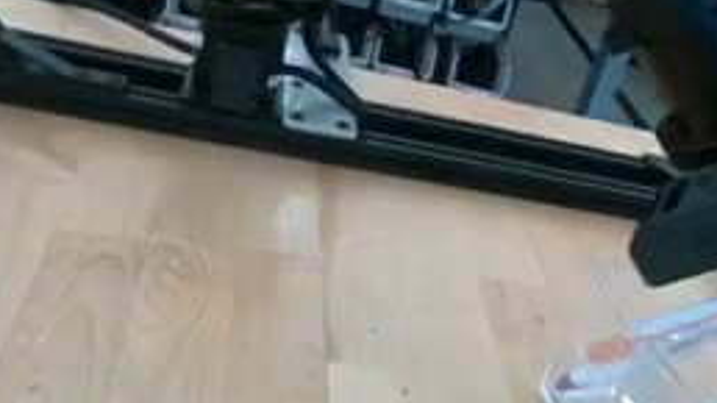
Q: How far from the camera would you say the spot at pixel x=593, y=259 is? Answer in a sentence.
A: The range from the camera to the spot at pixel x=593, y=259 is 23.1 inches.
Q: What's the range from the camera to the spot at pixel x=534, y=390? Answer in a sentence.
A: The spot at pixel x=534, y=390 has a depth from the camera of 17.7 inches.
Q: Compute the depth of the spot at pixel x=487, y=382 in camera coordinates. Answer in a sentence.
A: Relative to the camera, the spot at pixel x=487, y=382 sits at a depth of 17.6 inches.
Q: Pick the nearer of the spot at pixel x=209, y=220 and the spot at pixel x=257, y=321. Answer in a sentence.
A: Of the spot at pixel x=209, y=220 and the spot at pixel x=257, y=321, the lower depth value goes to the spot at pixel x=257, y=321.
Q: Compute the depth of the spot at pixel x=106, y=348 in camera coordinates. Answer in a sentence.
A: The distance between the lens and the spot at pixel x=106, y=348 is 16.3 inches.
Q: From where this photo was taken, how far away is the spot at pixel x=48, y=298? Answer in a sentence.
A: The scene depth at the spot at pixel x=48, y=298 is 17.1 inches.
